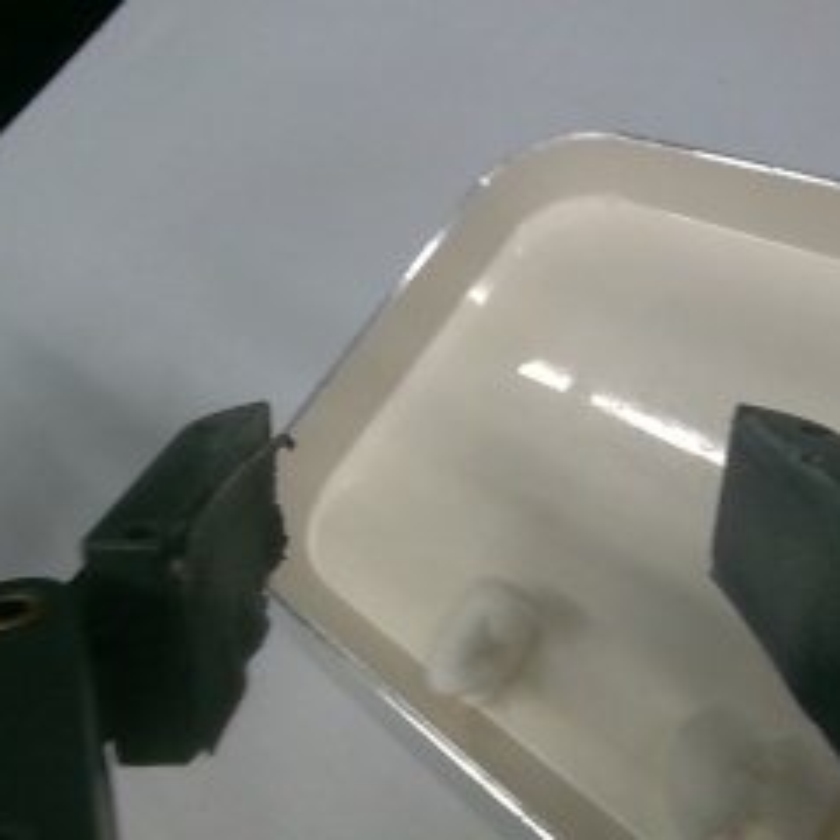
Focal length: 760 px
Which side of the white tray near (656, 285) is the white marshmallow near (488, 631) on in the image, left or right? left
Assuming the white marshmallow stays put, should the white tray near (656, 285) be carried down or up in the picture to reach it? down
